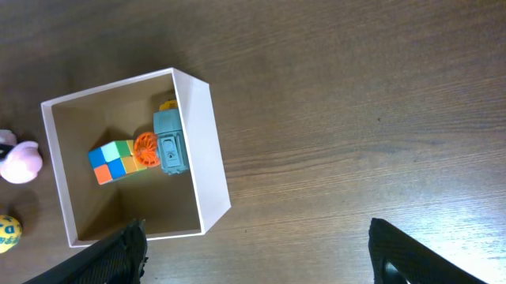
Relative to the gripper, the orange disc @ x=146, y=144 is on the left.
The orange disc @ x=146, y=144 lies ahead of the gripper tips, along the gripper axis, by twenty-six centimetres.
